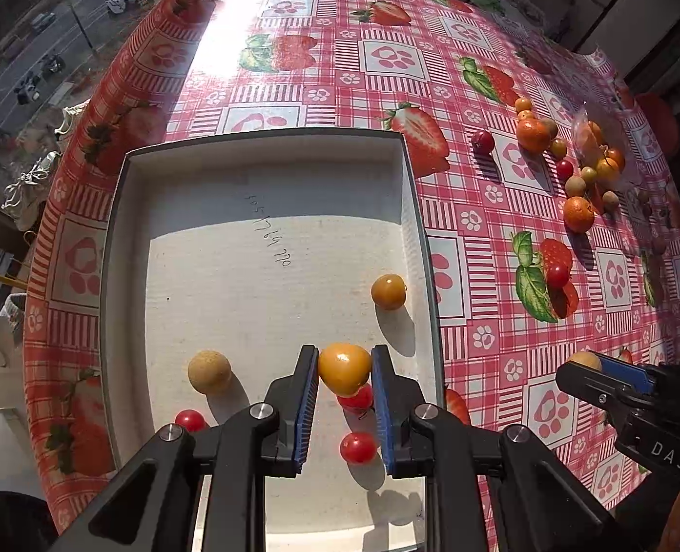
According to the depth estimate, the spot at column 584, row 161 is 258 millimetres from the camera.
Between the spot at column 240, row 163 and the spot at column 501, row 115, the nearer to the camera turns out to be the spot at column 240, row 163.
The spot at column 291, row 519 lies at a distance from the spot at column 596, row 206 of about 436 millimetres.
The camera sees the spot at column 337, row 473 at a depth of 171 millimetres.
